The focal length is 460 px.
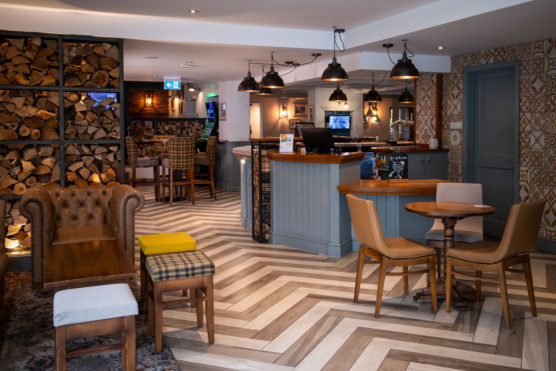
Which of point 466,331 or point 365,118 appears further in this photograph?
point 365,118

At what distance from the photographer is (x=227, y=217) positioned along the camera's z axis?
25.3ft

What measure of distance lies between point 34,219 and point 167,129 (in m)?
8.71

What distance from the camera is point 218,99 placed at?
11.5 m

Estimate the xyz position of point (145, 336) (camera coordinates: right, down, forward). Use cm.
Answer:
(-92, 106, 322)

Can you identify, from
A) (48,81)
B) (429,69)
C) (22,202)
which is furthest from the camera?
(429,69)

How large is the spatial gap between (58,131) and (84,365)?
10.4 ft

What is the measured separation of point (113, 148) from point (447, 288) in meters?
3.96

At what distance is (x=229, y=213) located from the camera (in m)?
8.12

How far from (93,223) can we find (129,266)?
6.33 ft

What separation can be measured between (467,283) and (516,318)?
0.90m

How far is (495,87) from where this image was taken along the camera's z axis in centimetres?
648

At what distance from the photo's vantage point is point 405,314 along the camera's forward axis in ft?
11.8

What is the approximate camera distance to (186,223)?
23.8ft

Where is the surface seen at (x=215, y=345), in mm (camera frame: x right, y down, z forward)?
(-419, 1072, 3105)

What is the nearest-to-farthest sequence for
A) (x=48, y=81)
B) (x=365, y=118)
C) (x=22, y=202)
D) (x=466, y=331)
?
(x=466, y=331) → (x=22, y=202) → (x=48, y=81) → (x=365, y=118)

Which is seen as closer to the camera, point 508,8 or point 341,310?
point 341,310

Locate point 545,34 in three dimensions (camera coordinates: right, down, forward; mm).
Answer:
(3119, -1754, 5387)

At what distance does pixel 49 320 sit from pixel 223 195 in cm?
682

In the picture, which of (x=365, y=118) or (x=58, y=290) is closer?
(x=58, y=290)

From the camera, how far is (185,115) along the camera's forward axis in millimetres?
14211

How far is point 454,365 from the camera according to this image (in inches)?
110

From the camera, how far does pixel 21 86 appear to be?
4891 mm
